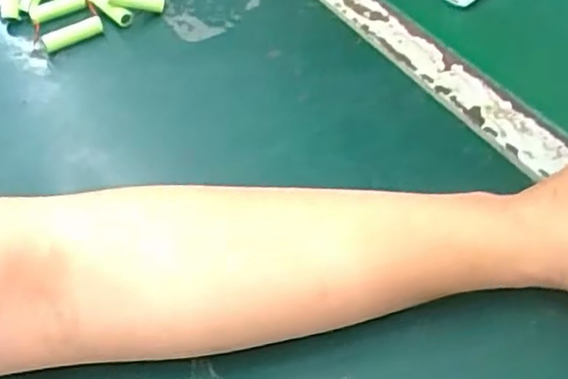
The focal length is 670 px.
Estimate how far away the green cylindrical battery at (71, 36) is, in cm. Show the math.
Edge pixels: (42, 45), (102, 22)
Physical size ≈ 5.3 cm
Size in pixels = √((102 − 42)² + (45 − 22)²) = 64 px
Distance from the camera = focal length × physical size / size in pixels = 670 × 5.3 / 64 = 55.5 cm
